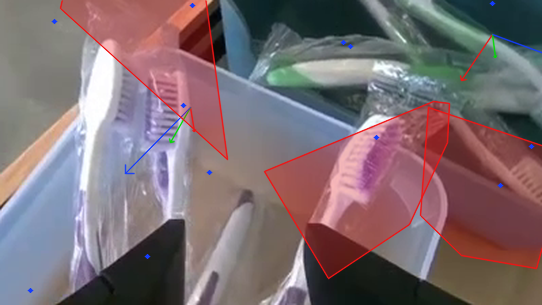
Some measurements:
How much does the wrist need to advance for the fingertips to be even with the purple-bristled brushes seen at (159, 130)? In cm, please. 5.9 cm.
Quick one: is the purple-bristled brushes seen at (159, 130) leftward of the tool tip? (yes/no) Yes.
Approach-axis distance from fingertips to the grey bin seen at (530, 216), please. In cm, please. 5.7 cm.
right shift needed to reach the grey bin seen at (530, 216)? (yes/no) Yes.
